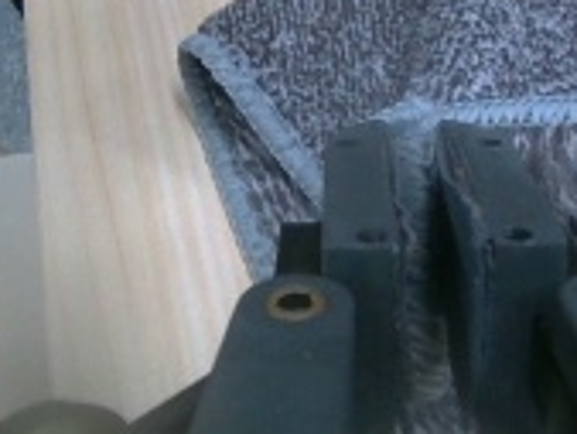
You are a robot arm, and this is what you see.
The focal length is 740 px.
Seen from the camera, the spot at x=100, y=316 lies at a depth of 14.9 cm.
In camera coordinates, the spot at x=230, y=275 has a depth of 14.8 cm.
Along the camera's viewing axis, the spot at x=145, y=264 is 15.4 cm out.
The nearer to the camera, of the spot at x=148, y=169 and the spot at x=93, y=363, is the spot at x=93, y=363.
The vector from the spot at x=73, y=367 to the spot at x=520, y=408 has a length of 9.3 cm.
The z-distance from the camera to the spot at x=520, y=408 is 7.8 cm.
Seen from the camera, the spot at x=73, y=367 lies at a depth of 14.5 cm.
